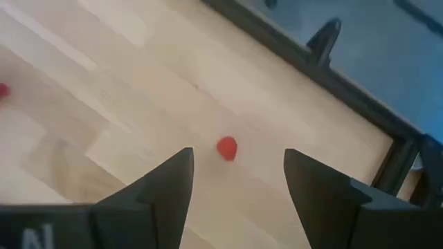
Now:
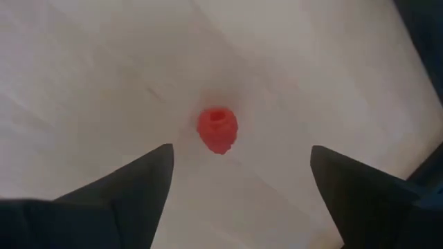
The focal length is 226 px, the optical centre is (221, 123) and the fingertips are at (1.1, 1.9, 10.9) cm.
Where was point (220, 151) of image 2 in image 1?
[229, 158]
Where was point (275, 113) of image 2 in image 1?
[260, 138]
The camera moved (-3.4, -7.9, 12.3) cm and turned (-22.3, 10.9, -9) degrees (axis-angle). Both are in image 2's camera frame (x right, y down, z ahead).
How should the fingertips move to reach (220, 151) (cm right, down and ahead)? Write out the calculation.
In image 1: (229, 158)
Lens distortion: small
Corrected for the turn = (229, 158) rotated by (22.3, -10.9, 9) degrees = (186, 66)
Disparity in y = 66 - 151 = -85 px
Pixels from centre = 66 - 123 = -57 px
Depth = (focal length · move down - pixels from centre · move ahead) / disparity = (226 · (-7.9) - (-57) · 12.3) / (-85) = (-1785.4 - (-701.1)) / (-85) = -1084.3 / (-85) = 12.8 cm
Right of the camera = (x - centre x) · depth / focal length = (220 - 221) · 12.8 / 226 = -0.1 cm
Down from the camera = (y - centre y) · depth / focal length = (151 - 123) · 12.8 / 226 = 1.6 cm
Offset = (right, down, depth) - fingertips = (-0.1, 1.6, 12.8) - (1.1, 1.9, 10.9) = (-1.2, -0.3, 1.9) cm
Between the fingers? no
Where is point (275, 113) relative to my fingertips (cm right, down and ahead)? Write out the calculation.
In image 1: (260, 138)
Lens distortion: small
Corrected for the turn = (260, 138) rotated by (22.3, -10.9, 9) degrees = (221, 51)
Disparity in y = 51 - 113 = -62 px
Pixels from centre = 51 - 123 = -72 px
Depth = (focal length · move down - pixels from centre · move ahead) / disparity = (226 · (-7.9) - (-72) · 12.3) / (-62) = (-1785.4 - (-885.6)) / (-62) = -899.8 / (-62) = 14.5 cm
Right of the camera = (x - centre x) · depth / focal length = (275 - 221) · 14.5 / 226 = 3.5 cm
Down from the camera = (y - centre y) · depth / focal length = (113 - 123) · 14.5 / 226 = -0.6 cm
Offset = (right, down, depth) - fingertips = (3.5, -0.6, 14.5) - (1.1, 1.9, 10.9) = (2.4, -2.5, 3.6) cm
Between the fingers? no
